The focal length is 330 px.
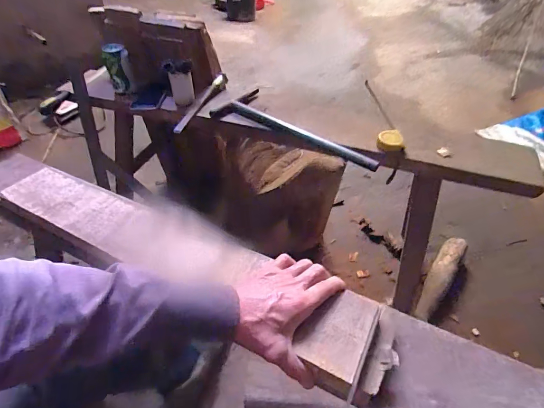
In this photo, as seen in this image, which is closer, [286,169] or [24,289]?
[24,289]

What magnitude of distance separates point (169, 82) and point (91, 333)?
0.713 metres

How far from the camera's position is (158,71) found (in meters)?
0.854

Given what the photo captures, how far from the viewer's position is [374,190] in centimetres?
137.0

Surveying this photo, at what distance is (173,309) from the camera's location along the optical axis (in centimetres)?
33.2

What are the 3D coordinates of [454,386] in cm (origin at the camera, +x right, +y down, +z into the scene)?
(21.2, 21.2, 39.0)

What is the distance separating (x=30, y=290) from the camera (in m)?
0.280

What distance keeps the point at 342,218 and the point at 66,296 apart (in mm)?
1069

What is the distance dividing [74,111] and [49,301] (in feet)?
5.081

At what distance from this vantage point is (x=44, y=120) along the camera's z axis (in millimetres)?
1564

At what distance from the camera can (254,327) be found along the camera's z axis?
35.6 centimetres

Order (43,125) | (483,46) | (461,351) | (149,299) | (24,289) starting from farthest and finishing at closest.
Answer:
(483,46) → (43,125) → (461,351) → (149,299) → (24,289)

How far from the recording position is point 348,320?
0.404 meters

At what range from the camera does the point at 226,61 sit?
2055mm

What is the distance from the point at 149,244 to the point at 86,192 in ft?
0.567

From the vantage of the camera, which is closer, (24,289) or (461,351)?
(24,289)

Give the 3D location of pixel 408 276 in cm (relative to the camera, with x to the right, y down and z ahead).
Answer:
(42.3, 22.7, 104.6)

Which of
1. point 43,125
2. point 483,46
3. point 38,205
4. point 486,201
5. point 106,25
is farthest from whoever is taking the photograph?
point 483,46

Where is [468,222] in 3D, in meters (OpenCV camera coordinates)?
(0.745, 0.072, 1.291)

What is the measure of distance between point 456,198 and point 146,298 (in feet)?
4.263

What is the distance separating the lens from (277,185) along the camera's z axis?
0.928 metres

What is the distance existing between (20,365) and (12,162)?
576mm

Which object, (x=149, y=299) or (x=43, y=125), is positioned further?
(x=43, y=125)
